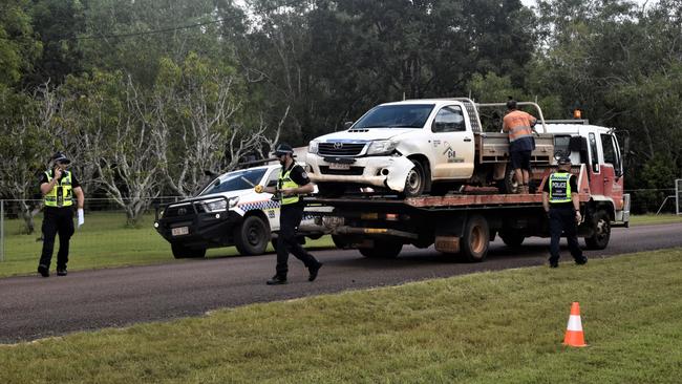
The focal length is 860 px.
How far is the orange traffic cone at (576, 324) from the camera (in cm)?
757.0
